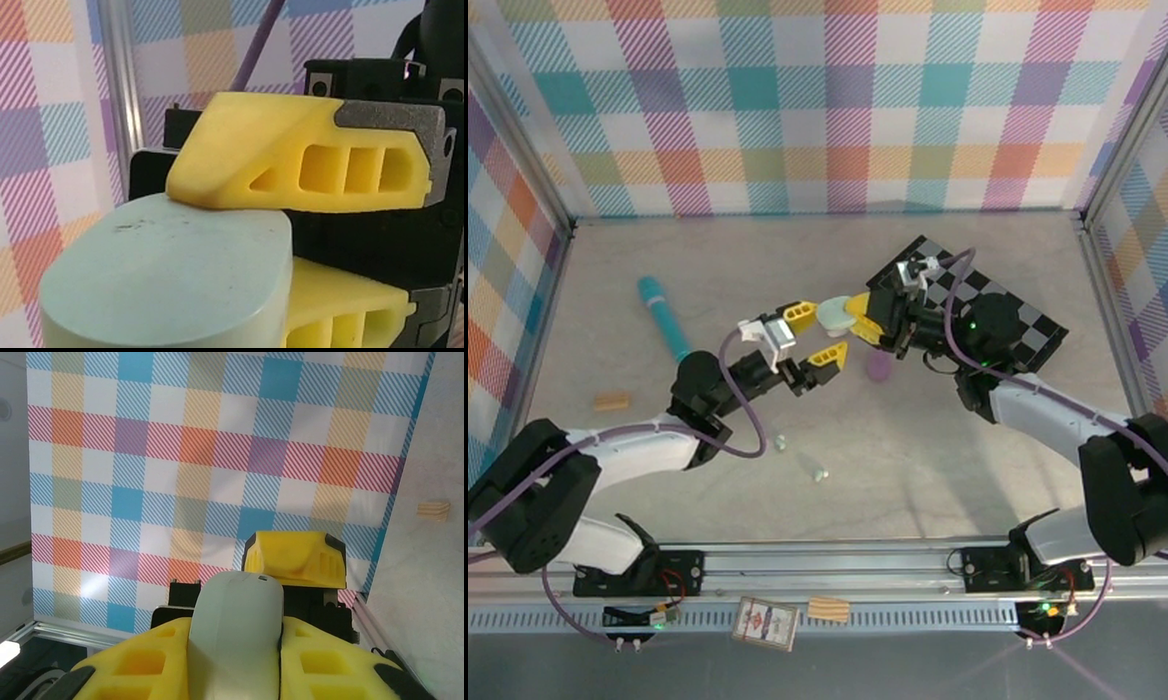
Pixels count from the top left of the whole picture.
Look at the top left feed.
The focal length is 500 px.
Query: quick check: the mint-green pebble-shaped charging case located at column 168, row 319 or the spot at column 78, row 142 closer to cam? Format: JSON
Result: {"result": "mint-green pebble-shaped charging case located at column 168, row 319"}
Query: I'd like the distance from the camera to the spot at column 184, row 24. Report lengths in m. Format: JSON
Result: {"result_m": 0.778}
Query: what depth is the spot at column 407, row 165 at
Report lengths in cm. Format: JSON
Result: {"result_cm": 12.2}
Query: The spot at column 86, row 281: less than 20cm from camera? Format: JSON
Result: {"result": true}
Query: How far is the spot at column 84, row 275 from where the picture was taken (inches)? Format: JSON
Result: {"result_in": 3.1}
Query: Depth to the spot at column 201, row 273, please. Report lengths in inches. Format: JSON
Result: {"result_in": 3.0}
